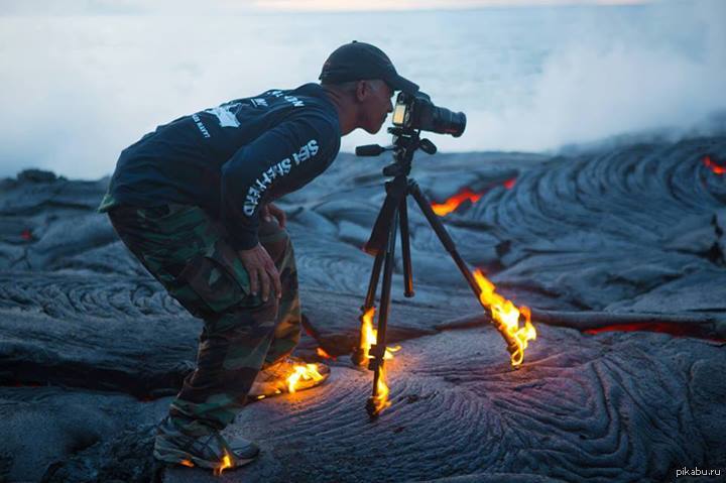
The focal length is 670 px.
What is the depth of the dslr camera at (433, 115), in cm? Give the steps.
Opposite edges: (394, 109), (467, 121)
Actual size ≈ 35.3 cm
Size in the image = sqrt((467 - 394)^2 + (121 - 109)^2) = 74 px
Depth = focal length * actual size / size in the image = 670 * 35.3 / 74 = 319.6 cm
